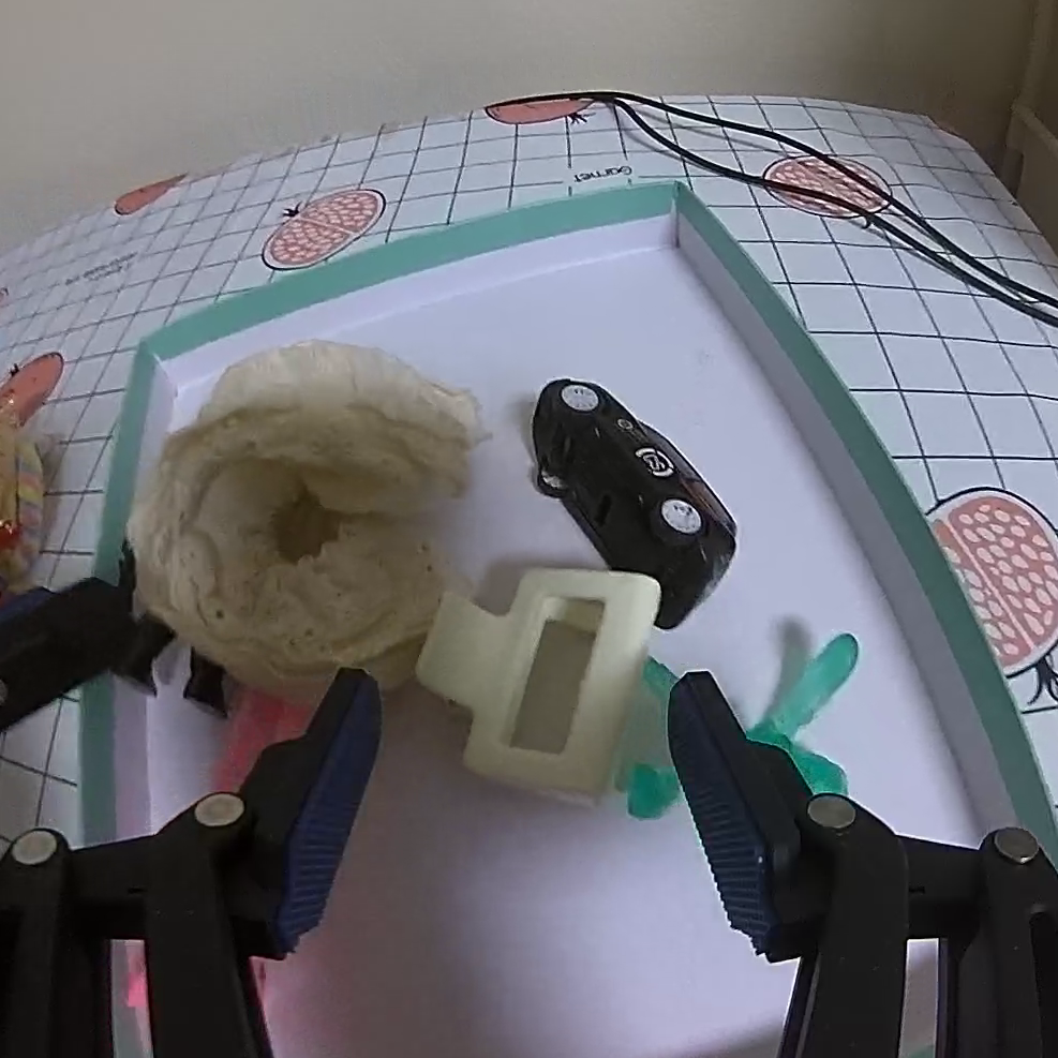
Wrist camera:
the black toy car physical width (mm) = 34
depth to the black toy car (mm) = 158
